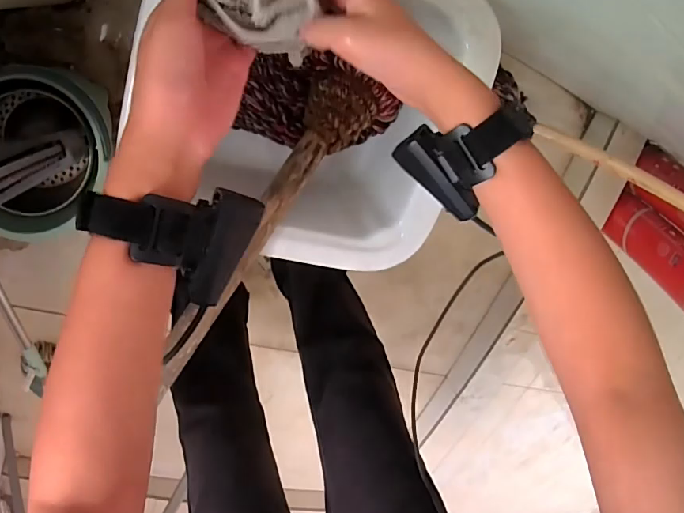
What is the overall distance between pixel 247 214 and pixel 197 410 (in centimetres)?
37.8

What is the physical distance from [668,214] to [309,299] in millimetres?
787

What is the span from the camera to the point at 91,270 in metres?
0.227

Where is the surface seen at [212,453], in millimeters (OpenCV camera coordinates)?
(-148, 229, 521)

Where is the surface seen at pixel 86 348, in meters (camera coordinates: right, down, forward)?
(-0.129, 0.044, 0.219)

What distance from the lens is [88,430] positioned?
8.24 inches

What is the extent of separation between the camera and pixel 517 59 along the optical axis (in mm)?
851

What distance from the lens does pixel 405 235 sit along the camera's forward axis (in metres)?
0.545

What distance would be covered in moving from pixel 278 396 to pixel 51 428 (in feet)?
3.108

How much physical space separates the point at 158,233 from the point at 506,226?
7.88 inches

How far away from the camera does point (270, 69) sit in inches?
20.31

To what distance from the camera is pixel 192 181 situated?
259mm

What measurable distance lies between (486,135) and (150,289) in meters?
0.207

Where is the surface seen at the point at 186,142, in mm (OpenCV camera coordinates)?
(-78, -61, 241)

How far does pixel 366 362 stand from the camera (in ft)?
1.806

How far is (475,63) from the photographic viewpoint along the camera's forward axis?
468 millimetres

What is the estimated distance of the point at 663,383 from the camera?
23.1 centimetres
